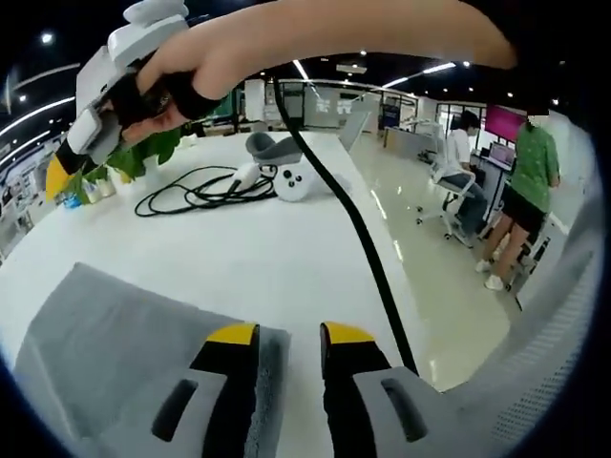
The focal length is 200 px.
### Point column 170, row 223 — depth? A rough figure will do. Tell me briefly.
Point column 170, row 223 lies at roughly 11 inches from the camera.

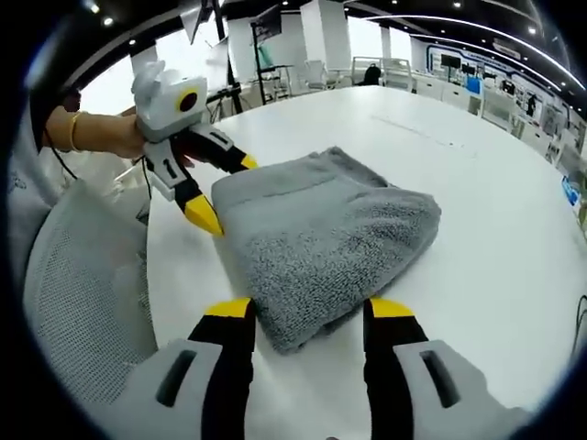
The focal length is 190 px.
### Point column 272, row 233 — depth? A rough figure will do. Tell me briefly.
Point column 272, row 233 lies at roughly 6 inches from the camera.

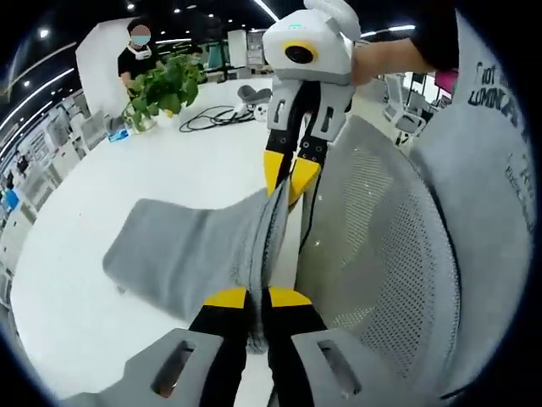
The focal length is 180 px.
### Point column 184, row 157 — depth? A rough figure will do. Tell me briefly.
Point column 184, row 157 lies at roughly 18 inches from the camera.

